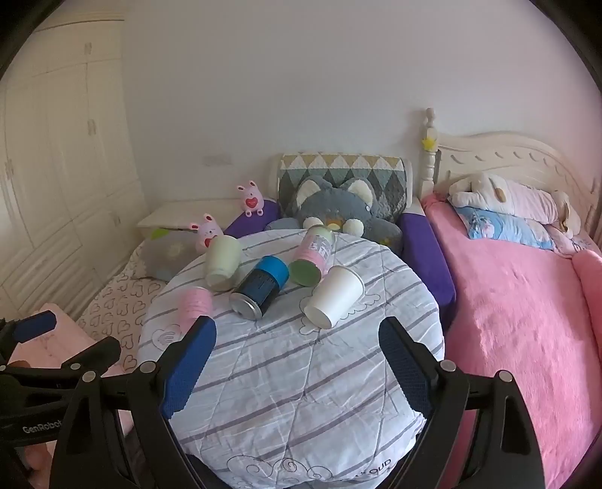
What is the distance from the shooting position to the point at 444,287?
0.600 meters

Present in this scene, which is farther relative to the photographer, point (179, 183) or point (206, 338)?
point (179, 183)

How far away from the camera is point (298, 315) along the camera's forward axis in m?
0.387

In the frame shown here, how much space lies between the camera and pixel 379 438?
0.665ft

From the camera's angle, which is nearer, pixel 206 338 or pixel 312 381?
pixel 206 338

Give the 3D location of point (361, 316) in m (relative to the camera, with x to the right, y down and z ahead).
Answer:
(0.109, 0.097, 0.371)

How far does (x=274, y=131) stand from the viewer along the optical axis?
1.231 meters

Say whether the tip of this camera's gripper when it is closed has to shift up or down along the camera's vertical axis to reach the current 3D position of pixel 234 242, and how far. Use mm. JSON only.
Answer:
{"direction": "up", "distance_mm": 71}

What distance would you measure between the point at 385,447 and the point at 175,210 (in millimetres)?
1817

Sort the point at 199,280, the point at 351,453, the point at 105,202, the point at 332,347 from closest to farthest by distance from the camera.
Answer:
the point at 351,453 < the point at 332,347 < the point at 199,280 < the point at 105,202

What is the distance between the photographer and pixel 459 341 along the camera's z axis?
0.519 m

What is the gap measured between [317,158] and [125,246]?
5.824 feet

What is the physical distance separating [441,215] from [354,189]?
457mm

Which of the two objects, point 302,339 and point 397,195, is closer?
point 302,339

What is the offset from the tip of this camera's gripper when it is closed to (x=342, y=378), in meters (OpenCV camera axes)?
(0.061, 0.126, 0.149)

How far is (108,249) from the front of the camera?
4.869ft

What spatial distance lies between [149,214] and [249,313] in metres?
2.109

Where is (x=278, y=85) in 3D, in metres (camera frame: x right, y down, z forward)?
(-0.101, -0.984, 1.054)

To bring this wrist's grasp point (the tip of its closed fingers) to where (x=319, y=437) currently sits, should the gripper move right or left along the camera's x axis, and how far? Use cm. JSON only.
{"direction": "right", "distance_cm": 2.6}

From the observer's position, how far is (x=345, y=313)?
377mm

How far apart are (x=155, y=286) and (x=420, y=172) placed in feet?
5.296

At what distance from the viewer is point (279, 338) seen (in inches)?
13.67

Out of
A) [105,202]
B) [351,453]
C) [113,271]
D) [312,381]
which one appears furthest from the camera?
[113,271]

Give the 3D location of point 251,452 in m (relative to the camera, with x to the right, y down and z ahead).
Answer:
(-0.053, 0.232, 0.201)

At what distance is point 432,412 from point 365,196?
1.048m

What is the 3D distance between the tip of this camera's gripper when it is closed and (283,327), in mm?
253

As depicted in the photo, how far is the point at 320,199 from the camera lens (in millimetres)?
1030
